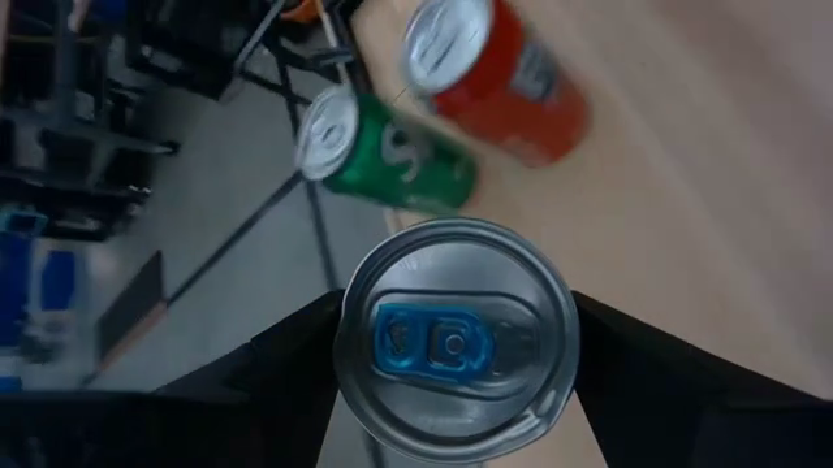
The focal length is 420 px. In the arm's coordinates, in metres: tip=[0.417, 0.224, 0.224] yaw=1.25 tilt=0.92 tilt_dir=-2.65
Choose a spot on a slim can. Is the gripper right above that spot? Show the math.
Slim can: pixel (484, 73)
Where the gripper would land: (458, 311)
Offset right in the image ≈ -0.024 m, after correcting for the viewing angle (in raw pixels, the point is right of the landing spot)
Offset up in the image ≈ 0.108 m
Image right, in the arm's axes = (cos(yaw), sin(yaw)) = (cos(1.25), sin(1.25)) = (0.315, 0.949)
Image up, in the arm's axes = (-sin(yaw), cos(yaw)) = (-0.949, 0.315)
Move = offset right × image right + offset up × image up = -0.024 × (0.315, 0.949) + 0.108 × (-0.949, 0.315) = (-0.110, 0.011) m
Goal = tip + move = (0.417, 0.224) + (-0.110, 0.011) = (0.307, 0.235) m
Distance to move = √((-0.110)² + 0.011²) = 0.111 m
Lined up (within 0.02 m)? 0.111 ≥ 0.02, so no
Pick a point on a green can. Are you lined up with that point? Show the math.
Green can: pixel (380, 160)
Where the gripper would land: (458, 311)
Offset right in the image ≈ -0.101 m
Offset up in the image ≈ 0.091 m
Image right, in the arm's axes = (cos(yaw), sin(yaw)) = (cos(1.25), sin(1.25)) = (0.315, 0.949)
Image up, in the arm's axes = (-sin(yaw), cos(yaw)) = (-0.949, 0.315)
Move = offset right × image right + offset up × image up = -0.101 × (0.315, 0.949) + 0.091 × (-0.949, 0.315) = (-0.118, -0.067) m
Goal = tip + move = (0.417, 0.224) + (-0.118, -0.067) = (0.299, 0.157) m
Distance to move = √((-0.118)² + (-0.067)²) = 0.136 m
Lined up (within 0.02 m)? 0.136 ≥ 0.02, so no
